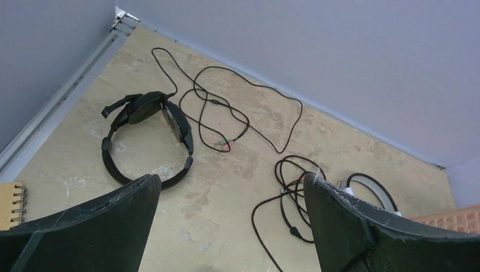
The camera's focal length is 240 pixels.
Prompt: Looking at a transparency of this image from the side where it reads correctly, is the tan notebook located at 14,195 to the right or left? Return JSON.
Response: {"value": "left"}

Prompt: As the camera sees it, on which side, right or left, is the headphones located at 144,105 free to be touched without a sideways swipe also catching the tan notebook located at 14,195? Return JSON.
Response: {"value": "right"}

